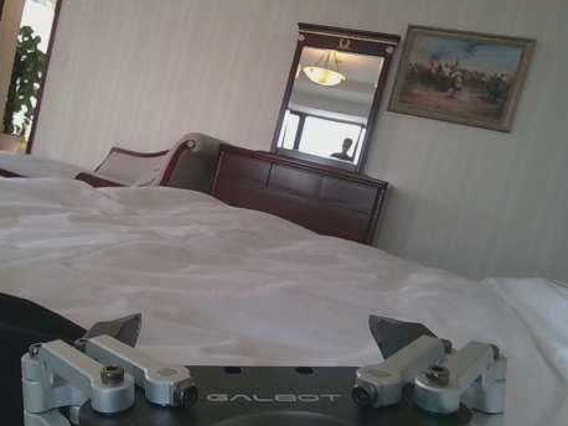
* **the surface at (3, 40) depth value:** 4.58m
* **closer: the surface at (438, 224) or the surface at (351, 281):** The surface at (351, 281)
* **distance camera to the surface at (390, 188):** 3.49m
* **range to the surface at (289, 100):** 3.63m
